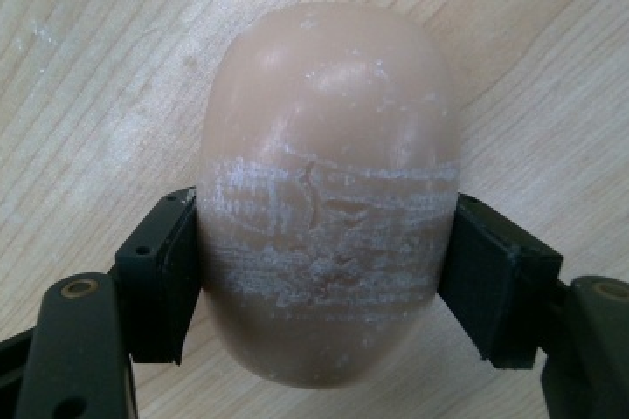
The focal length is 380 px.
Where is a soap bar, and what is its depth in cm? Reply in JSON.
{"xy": [327, 191], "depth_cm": 6.3}
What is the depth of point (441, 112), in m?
0.064
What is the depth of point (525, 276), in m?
0.063
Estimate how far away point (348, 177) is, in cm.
6.2
